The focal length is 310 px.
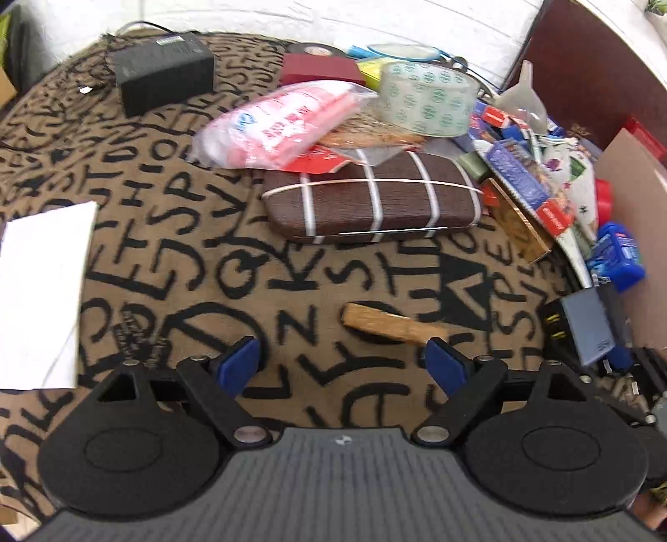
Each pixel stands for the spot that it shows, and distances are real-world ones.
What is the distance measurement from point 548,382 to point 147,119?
293 mm

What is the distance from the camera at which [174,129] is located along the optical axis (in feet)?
0.636

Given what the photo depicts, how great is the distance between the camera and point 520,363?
0.522 feet

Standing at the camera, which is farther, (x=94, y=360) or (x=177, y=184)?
(x=177, y=184)

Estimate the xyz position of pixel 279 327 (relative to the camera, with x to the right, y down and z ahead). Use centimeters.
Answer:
(-2.9, 2.6, 14.0)

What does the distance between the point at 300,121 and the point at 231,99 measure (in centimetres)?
11.5

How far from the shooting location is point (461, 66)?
0.960 feet

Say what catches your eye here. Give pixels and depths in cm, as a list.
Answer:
- small wooden stick [392,325]: 14.7 cm

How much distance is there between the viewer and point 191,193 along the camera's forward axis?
0.169 m

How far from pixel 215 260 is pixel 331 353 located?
75mm

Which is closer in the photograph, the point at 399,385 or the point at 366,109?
the point at 399,385

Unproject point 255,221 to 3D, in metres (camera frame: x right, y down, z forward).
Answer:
(-0.048, -0.028, 0.167)

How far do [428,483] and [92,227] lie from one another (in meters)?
0.202

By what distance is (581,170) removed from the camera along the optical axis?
8.30 inches

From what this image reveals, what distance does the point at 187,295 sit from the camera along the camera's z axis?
0.139 meters

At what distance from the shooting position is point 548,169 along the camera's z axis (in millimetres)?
213

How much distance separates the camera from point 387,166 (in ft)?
0.545

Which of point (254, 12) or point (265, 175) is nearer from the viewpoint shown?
point (265, 175)
